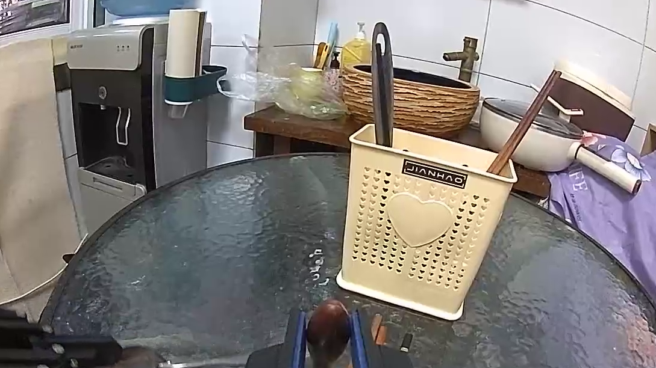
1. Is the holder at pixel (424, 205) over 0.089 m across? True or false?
true
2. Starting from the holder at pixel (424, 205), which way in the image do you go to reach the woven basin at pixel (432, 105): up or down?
up
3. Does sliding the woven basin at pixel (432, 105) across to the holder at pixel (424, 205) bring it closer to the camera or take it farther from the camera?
closer
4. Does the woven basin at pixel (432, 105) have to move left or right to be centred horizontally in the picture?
left
